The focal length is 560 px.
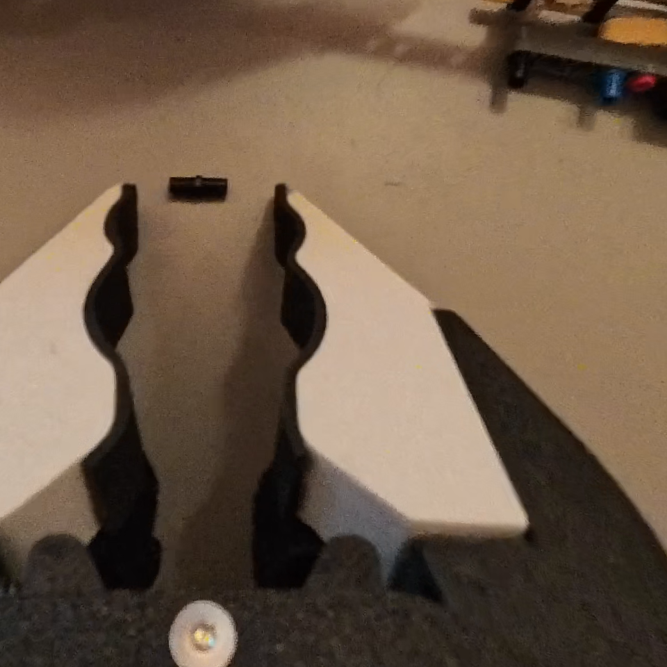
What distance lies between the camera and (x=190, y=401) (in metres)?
0.145

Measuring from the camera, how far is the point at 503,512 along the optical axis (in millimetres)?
73

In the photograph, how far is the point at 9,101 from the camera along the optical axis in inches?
5.58

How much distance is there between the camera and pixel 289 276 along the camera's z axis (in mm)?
105

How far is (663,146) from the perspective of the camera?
171 mm

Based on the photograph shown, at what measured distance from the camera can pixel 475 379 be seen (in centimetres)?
8.9

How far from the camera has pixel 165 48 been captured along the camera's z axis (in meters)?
0.151

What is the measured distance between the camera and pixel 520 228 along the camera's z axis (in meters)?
0.163

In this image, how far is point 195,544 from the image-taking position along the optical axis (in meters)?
0.143
